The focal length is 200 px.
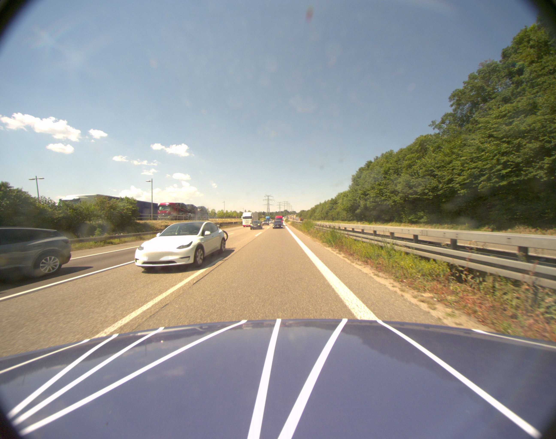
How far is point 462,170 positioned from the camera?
81.3 feet

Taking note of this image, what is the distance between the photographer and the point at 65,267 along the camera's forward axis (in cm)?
675

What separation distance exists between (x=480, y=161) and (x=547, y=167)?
615 cm

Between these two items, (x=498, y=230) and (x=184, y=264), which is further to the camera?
(x=498, y=230)

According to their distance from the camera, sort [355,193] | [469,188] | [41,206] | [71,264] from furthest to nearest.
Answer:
1. [355,193]
2. [469,188]
3. [41,206]
4. [71,264]

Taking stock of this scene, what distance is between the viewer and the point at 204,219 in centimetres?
5297

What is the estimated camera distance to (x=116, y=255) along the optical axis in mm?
10917

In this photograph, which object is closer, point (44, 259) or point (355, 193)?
point (44, 259)

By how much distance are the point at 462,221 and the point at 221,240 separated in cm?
3434

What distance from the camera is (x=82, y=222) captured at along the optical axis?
17.1 metres

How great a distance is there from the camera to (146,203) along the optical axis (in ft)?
121

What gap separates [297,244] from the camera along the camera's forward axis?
12.7 meters

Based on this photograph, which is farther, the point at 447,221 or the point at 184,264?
the point at 447,221

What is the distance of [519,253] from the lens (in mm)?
3291

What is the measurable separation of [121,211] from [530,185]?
41.6 m

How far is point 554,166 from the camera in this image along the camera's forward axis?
18609mm

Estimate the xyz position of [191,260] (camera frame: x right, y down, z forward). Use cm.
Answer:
(-280, 126, 624)

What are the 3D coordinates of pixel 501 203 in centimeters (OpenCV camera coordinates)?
(2613, -215, 2292)

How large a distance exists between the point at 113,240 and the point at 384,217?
51042 millimetres

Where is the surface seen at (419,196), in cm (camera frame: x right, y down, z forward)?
(2428, -429, 3387)

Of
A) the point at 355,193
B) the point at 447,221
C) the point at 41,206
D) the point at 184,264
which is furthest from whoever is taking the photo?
the point at 355,193

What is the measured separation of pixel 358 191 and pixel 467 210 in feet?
103

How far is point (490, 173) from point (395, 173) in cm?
2282
